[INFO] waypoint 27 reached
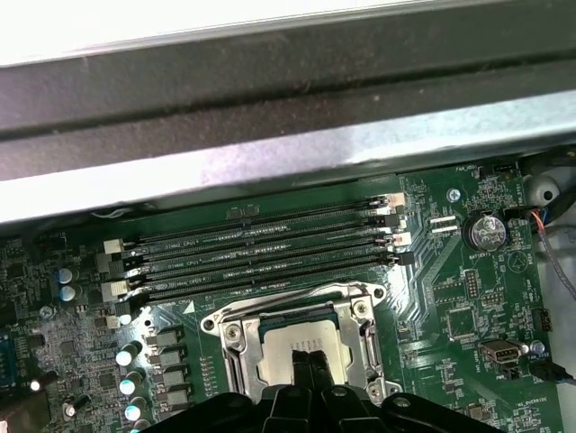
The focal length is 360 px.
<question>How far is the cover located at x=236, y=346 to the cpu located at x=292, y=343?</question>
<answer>0.030 m.</answer>
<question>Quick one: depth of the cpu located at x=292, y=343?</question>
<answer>0.188 m.</answer>
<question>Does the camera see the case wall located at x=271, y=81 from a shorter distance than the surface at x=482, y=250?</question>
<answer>Yes.</answer>
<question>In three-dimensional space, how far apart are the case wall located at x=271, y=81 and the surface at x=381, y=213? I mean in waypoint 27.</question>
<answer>0.154 m.</answer>
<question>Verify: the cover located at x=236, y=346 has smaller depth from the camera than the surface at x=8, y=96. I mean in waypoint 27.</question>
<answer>No.</answer>
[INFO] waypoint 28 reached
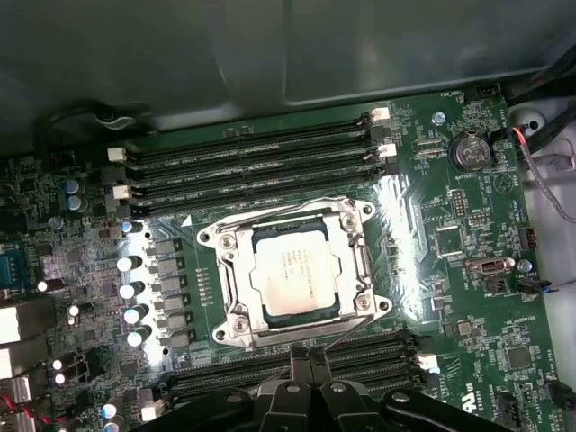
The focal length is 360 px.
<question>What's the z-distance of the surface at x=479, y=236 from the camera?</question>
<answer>0.209 m.</answer>
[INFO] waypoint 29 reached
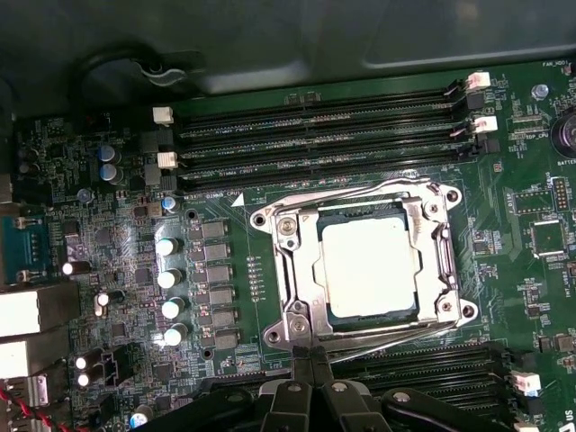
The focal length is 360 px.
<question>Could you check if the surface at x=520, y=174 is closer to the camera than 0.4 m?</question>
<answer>Yes.</answer>
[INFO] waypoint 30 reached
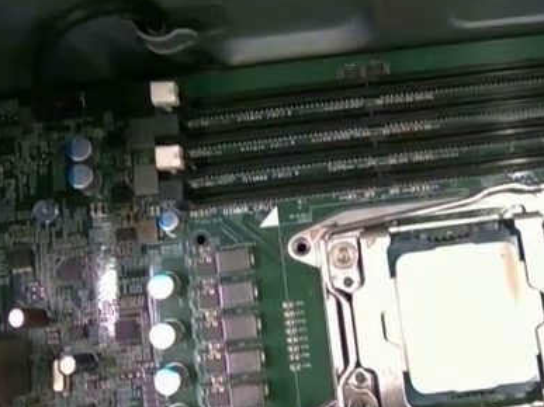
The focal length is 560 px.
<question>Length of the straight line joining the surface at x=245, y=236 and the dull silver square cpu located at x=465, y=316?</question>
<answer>0.074 m.</answer>
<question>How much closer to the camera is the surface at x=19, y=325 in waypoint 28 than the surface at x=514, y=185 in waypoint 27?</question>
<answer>0.034 m.</answer>
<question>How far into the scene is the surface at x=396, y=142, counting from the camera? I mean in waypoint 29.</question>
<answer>0.172 m.</answer>
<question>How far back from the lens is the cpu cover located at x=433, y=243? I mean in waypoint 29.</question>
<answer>0.166 m.</answer>
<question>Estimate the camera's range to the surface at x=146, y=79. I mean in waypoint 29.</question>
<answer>0.155 m.</answer>
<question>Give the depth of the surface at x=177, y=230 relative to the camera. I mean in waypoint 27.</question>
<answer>0.190 m.</answer>
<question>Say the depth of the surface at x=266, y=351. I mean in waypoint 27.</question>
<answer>0.187 m.</answer>
